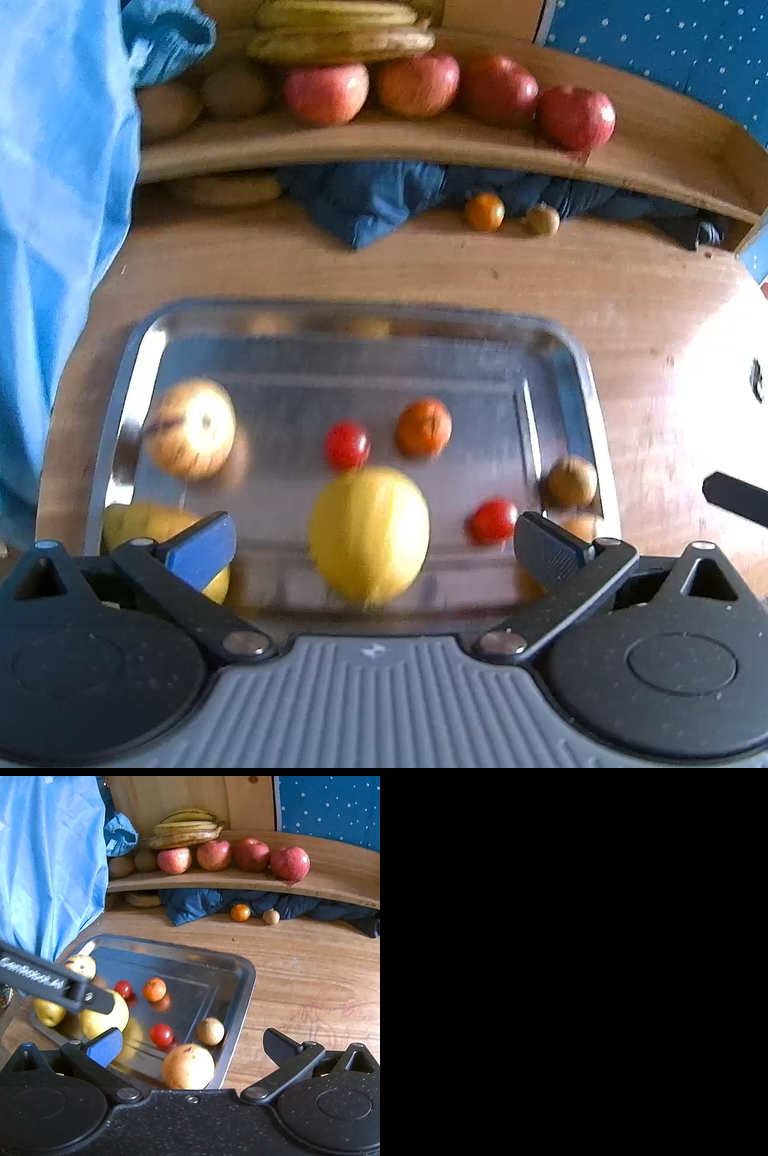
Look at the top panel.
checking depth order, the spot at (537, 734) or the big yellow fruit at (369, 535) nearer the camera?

the spot at (537, 734)

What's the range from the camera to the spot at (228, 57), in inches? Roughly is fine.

approximately 10 in

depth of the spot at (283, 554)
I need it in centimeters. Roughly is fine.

approximately 22 cm

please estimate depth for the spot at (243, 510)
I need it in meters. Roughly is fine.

approximately 0.22 m

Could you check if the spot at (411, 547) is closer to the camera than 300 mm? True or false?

true

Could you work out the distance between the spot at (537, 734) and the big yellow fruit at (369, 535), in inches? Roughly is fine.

approximately 6 in

